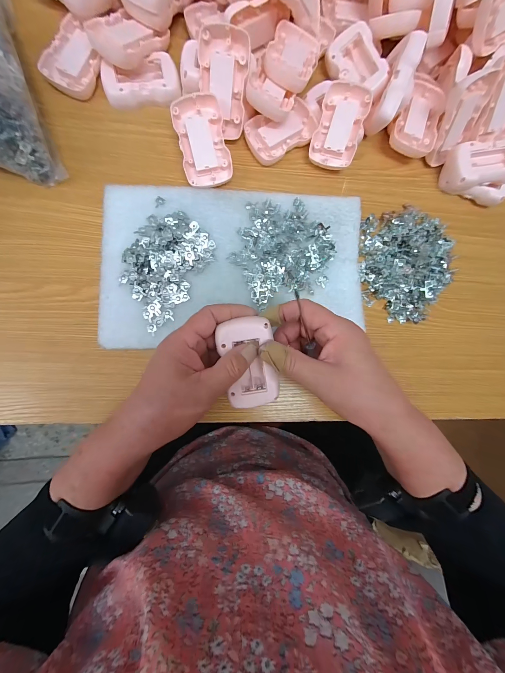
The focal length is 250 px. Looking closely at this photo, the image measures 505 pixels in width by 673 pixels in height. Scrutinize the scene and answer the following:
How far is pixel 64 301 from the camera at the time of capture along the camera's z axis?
0.284 m

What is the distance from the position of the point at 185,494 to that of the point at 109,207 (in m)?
0.340

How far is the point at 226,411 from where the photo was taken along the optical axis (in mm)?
292

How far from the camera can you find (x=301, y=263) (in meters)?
0.300

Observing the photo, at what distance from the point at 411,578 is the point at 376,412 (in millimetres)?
158

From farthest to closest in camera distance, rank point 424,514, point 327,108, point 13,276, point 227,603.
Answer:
1. point 327,108
2. point 13,276
3. point 424,514
4. point 227,603

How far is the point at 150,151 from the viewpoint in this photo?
12.05 inches

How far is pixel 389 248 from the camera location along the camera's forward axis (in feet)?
1.046

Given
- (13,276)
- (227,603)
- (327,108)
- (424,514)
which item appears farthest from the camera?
(327,108)

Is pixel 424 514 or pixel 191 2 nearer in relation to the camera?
pixel 424 514

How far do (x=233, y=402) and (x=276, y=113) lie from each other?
1.075 ft

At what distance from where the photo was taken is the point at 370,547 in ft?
0.735

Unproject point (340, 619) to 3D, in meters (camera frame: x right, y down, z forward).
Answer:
(0.060, 0.193, 0.172)

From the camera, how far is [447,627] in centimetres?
18.7

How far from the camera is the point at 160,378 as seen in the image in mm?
199

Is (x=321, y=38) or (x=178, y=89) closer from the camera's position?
(x=178, y=89)

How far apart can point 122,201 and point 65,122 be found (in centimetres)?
11.9

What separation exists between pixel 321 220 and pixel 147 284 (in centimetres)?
22.3

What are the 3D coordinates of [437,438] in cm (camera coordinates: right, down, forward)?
(15.4, 8.5, 21.0)

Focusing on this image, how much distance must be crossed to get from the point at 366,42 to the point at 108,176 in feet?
1.149

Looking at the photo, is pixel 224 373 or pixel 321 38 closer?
pixel 224 373

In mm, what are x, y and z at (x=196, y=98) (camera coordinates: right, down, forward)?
(-62, -262, 276)

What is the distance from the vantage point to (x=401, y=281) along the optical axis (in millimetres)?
312
